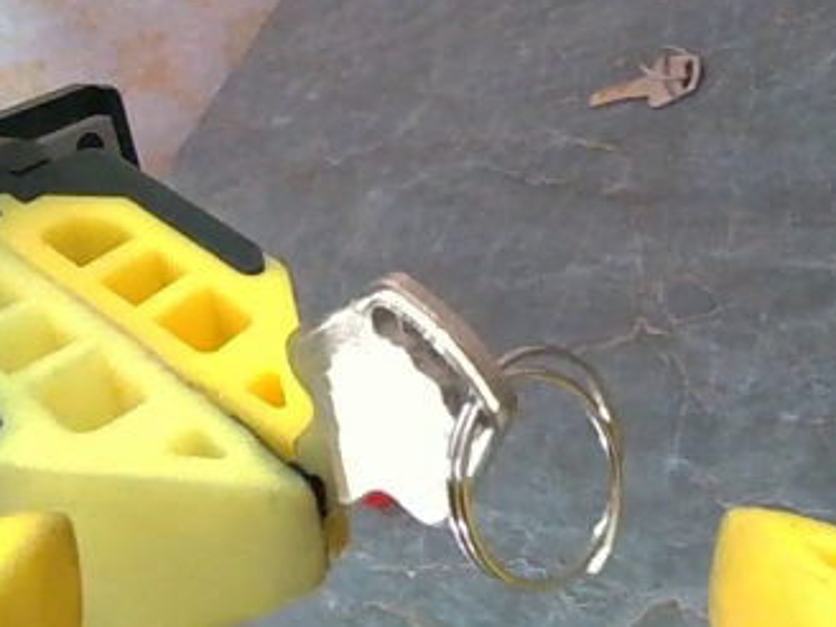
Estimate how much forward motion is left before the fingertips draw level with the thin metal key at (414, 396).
0.017m
